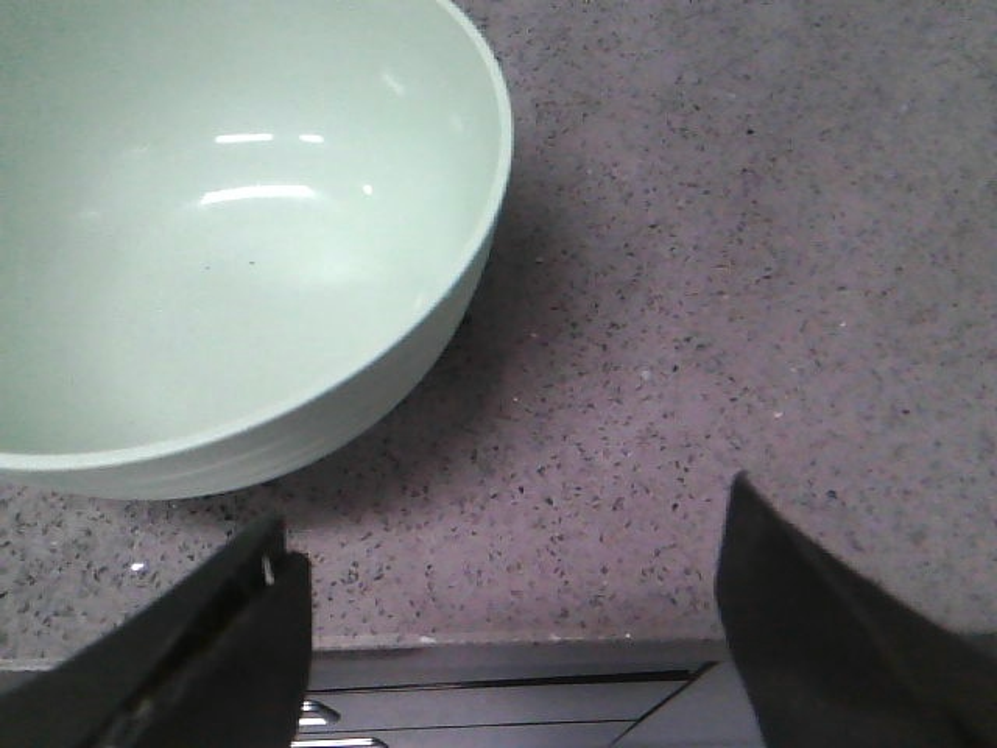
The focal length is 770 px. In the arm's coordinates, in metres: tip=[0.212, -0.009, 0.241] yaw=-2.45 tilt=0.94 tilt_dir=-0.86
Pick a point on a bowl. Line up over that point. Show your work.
Bowl: at (254, 187)
Where the gripper would land: (528, 713)
Offset right in the image ≈ -0.103 m
Offset up in the image ≈ 0.191 m
Image right, in the arm's axes = (cos(yaw), sin(yaw)) = (cos(-2.45), sin(-2.45)) = (-0.770, -0.638)
Image up, in the arm's axes = (-sin(yaw), cos(yaw)) = (0.638, -0.770)
Move = offset right × image right + offset up × image up = -0.103 × (-0.770, -0.638) + 0.191 × (0.638, -0.770) = (0.201, -0.081) m
New position = tip + move = (0.212, -0.009) + (0.201, -0.081) = (0.413, -0.090) m
Length of the move = √(0.201² + (-0.081)²) = 0.217 m
Lined up before moving (within 0.02 m)? 0.217 ≥ 0.02, so no
